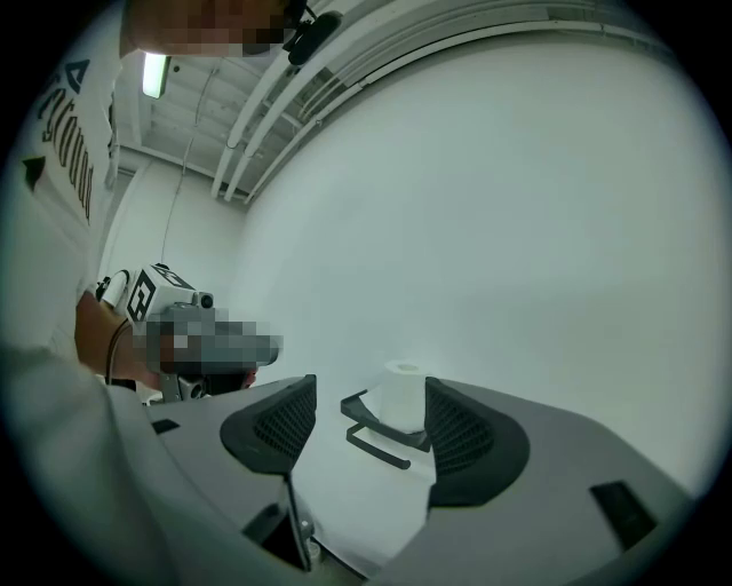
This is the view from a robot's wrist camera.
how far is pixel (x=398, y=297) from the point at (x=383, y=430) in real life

263 millimetres.

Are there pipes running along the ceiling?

Yes, there are.

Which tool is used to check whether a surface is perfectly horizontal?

A spirit level.

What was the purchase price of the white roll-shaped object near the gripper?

The photo cannot tell that.

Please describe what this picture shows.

A fisheye view shows a gripper with two dark, textured jaws near a white roll-shaped object on a pale surface, with a person in a light garment at the left holding a device, and a white wall and ceiling pipes behind.

